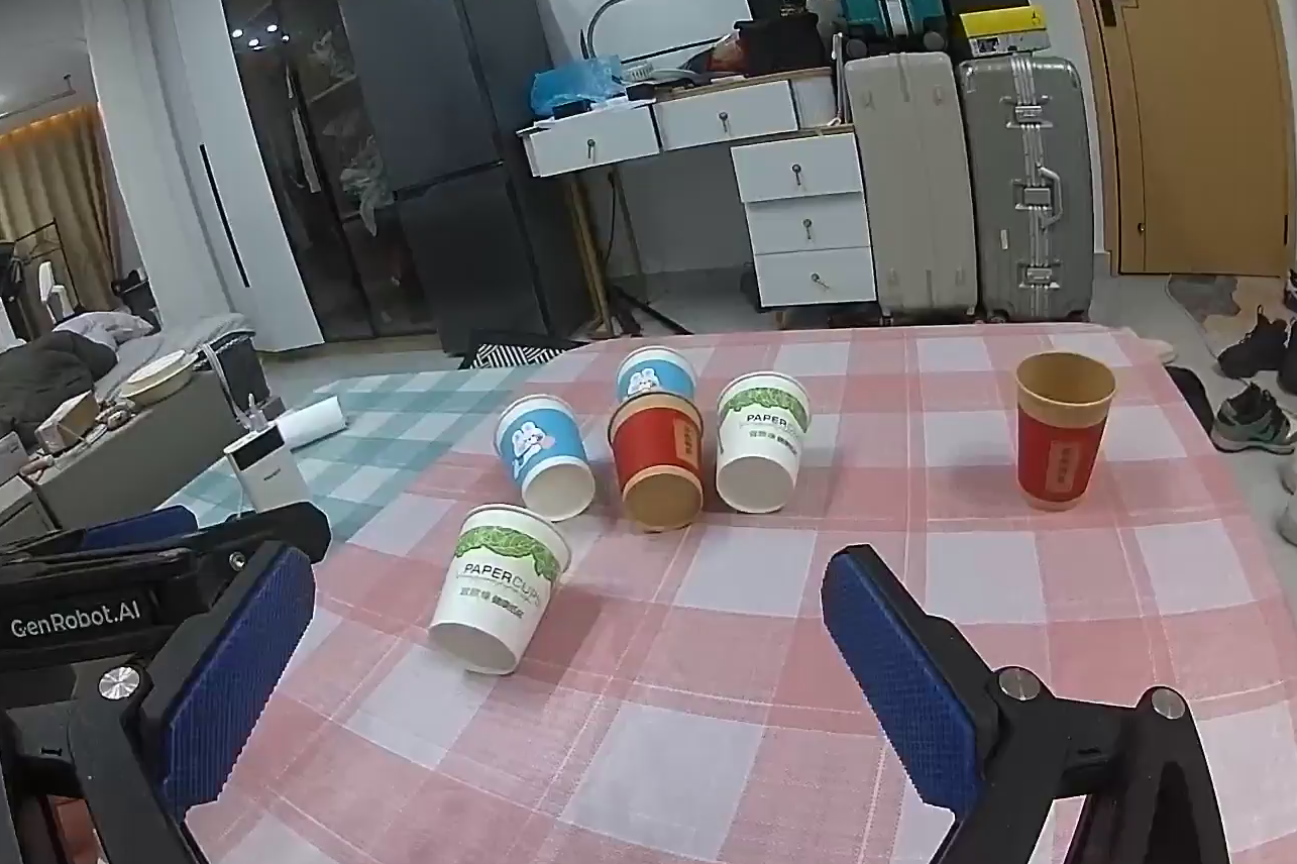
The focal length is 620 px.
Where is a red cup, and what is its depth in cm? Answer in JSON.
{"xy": [1069, 427], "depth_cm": 27.5}
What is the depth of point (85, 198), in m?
3.445
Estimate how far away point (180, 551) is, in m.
0.116
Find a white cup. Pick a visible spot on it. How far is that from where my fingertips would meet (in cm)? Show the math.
Where the fingertips would meet: at (569, 549), depth ≈ 12.9 cm
White cup: at (508, 563), depth ≈ 33.7 cm
Ahead = object depth - fingertip depth = 33.7 - 12.9 = 20.8 cm
Right of the fingertips ≈ -3.3 cm
Down from the fingertips ≈ 6.8 cm
Total distance = sqrt(ahead^2 + right^2 + down^2) = sqrt(20.8^2 + (-3.3)^2 + 6.8^2) = 22.1 cm
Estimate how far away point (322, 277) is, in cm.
272.7
